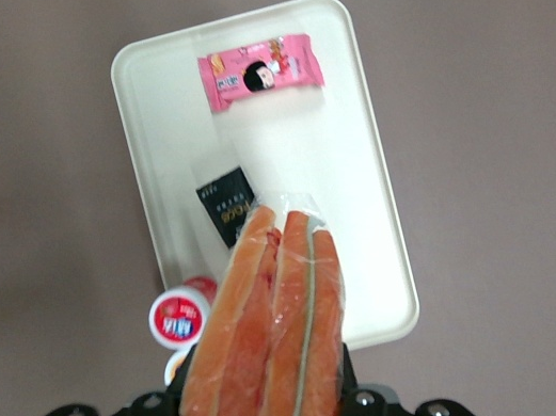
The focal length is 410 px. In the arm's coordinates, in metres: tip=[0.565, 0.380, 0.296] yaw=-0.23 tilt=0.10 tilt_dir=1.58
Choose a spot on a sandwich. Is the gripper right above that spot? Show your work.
Sandwich: at (267, 336)
Where the gripper would land: (272, 360)
Offset right in the picture ≈ 0.001 m
Offset up in the picture ≈ 0.018 m
Picture right, in the arm's axes = (cos(yaw), sin(yaw)) = (cos(-0.23), sin(-0.23)) = (0.974, -0.228)
Picture up, in the arm's axes = (-sin(yaw), cos(yaw)) = (0.228, 0.974)
Move = offset right · picture right + offset up · picture up = 0.001 · (0.974, -0.228) + 0.018 · (0.228, 0.974) = (0.005, 0.017) m
Target = tip + move = (0.565, 0.380) + (0.005, 0.017) = (0.570, 0.397) m
Distance to move = √(0.005² + 0.017²) = 0.018 m
Lined up (within 0.02 m)? 0.018 < 0.02, so yes
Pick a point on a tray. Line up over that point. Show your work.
Tray: at (367, 207)
Where the gripper would land: (272, 360)
Offset right in the picture ≈ 0.078 m
Offset up in the picture ≈ 0.054 m
Picture right, in the arm's axes = (cos(yaw), sin(yaw)) = (cos(-0.23), sin(-0.23)) = (0.974, -0.228)
Picture up, in the arm's axes = (-sin(yaw), cos(yaw)) = (0.228, 0.974)
Move = offset right · picture right + offset up · picture up = 0.078 · (0.974, -0.228) + 0.054 · (0.228, 0.974) = (0.088, 0.035) m
Target = tip + move = (0.565, 0.380) + (0.088, 0.035) = (0.653, 0.415) m
Distance to move = √(0.088² + 0.035²) = 0.095 m
Already lined up (within 0.02 m)? 0.095 ≥ 0.02, so no
